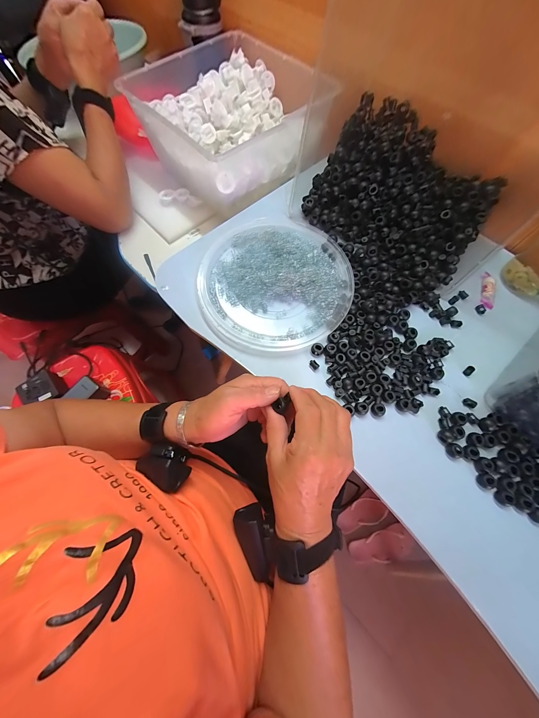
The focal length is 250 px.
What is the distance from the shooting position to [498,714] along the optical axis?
0.73 metres

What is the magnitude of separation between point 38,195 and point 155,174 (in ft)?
0.82

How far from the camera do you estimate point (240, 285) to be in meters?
0.38

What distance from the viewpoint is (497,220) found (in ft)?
1.33

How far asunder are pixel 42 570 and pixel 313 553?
20.4 centimetres

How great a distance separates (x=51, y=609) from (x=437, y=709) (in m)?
1.29

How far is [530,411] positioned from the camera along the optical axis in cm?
31.5

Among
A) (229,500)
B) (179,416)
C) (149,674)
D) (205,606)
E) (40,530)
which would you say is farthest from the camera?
(229,500)

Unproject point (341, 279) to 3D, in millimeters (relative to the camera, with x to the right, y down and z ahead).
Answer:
(113, -125, 393)

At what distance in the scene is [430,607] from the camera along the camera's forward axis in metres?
0.78

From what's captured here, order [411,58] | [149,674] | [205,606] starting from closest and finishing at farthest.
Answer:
[149,674], [205,606], [411,58]

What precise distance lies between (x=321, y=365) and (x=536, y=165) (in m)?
0.42

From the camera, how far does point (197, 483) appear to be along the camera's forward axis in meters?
0.30

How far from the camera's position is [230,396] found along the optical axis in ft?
0.85

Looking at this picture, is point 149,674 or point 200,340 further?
point 200,340

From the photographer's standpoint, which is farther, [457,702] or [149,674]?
[457,702]

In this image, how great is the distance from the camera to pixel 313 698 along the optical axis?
8.14 inches

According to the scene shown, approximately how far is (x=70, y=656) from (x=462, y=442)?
0.40 m

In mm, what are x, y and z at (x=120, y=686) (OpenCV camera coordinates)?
(-77, 170, 130)

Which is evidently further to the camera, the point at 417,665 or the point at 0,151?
the point at 417,665

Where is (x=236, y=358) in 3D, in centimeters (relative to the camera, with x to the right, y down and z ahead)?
(-4.7, 0.0, 35.7)

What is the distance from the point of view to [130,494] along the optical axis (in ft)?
0.72

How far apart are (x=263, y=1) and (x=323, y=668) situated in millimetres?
953
